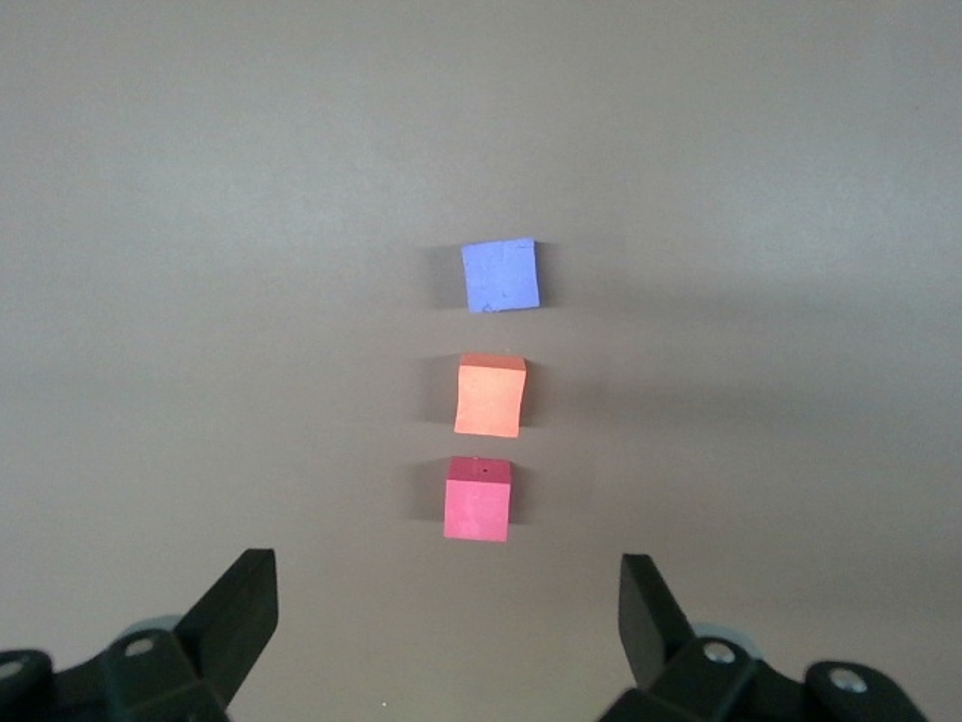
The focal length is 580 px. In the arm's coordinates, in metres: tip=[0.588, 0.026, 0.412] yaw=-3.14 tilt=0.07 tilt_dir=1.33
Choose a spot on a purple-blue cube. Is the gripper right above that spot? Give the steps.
Purple-blue cube: at (499, 266)
Where the gripper would land: (481, 372)
Gap right in the image ≈ 0.018 m
Gap up in the image ≈ 0.093 m
Image right, in the arm's axes = (cos(yaw), sin(yaw)) = (cos(-3.14), sin(-3.14)) = (-1.000, -0.002)
Image up, in the arm's axes = (-sin(yaw), cos(yaw)) = (0.002, -1.000)
Move = gap right · image right + gap up · image up = 0.018 · (-1.000, -0.002) + 0.093 · (0.002, -1.000) = (-0.018, -0.093) m
New position = tip + move = (0.588, 0.026) + (-0.018, -0.093) = (0.570, -0.067) m
Distance to move = √((-0.018)² + (-0.093)²) = 0.095 m
Lined up (within 0.02 m)? 0.095 ≥ 0.02, so no
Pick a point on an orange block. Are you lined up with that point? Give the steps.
Orange block: at (489, 379)
Where the gripper would land: (481, 372)
Gap right in the image ≈ 0.007 m
Gap up in the image ≈ -0.006 m
Image right, in the arm's axes = (cos(yaw), sin(yaw)) = (cos(-3.14), sin(-3.14)) = (-1.000, -0.002)
Image up, in the arm's axes = (-sin(yaw), cos(yaw)) = (0.002, -1.000)
Move = gap right · image right + gap up · image up = 0.007 · (-1.000, -0.002) + (-0.006) · (0.002, -1.000) = (-0.007, 0.006) m
New position = tip + move = (0.588, 0.026) + (-0.007, 0.006) = (0.581, 0.032) m
Distance to move = √((-0.007)² + 0.006²) = 0.009 m
Lined up (within 0.02 m)? 0.009 < 0.02, so yes
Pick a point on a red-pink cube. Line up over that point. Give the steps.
Red-pink cube: at (478, 482)
Where the gripper would land: (481, 372)
Gap right in the image ≈ -0.004 m
Gap up in the image ≈ -0.104 m
Image right, in the arm's axes = (cos(yaw), sin(yaw)) = (cos(-3.14), sin(-3.14)) = (-1.000, -0.002)
Image up, in the arm's axes = (-sin(yaw), cos(yaw)) = (0.002, -1.000)
Move = gap right · image right + gap up · image up = -0.004 · (-1.000, -0.002) + (-0.104) · (0.002, -1.000) = (0.004, 0.104) m
New position = tip + move = (0.588, 0.026) + (0.004, 0.104) = (0.592, 0.130) m
Distance to move = √(0.004² + 0.104²) = 0.104 m
Lined up before moving (within 0.02 m)? 0.104 ≥ 0.02, so no
